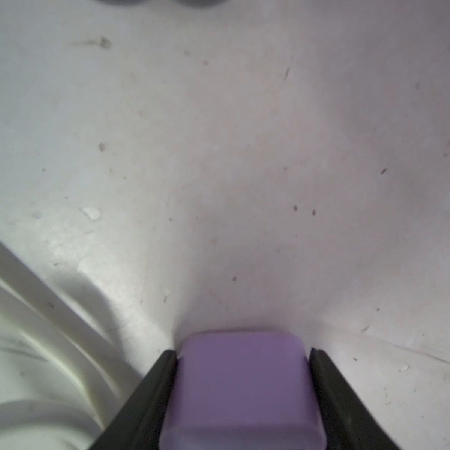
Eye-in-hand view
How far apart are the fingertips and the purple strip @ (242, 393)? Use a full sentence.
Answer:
The Euclidean distance from the gripper fingertips to the purple strip @ (242, 393) is 2.0 cm.
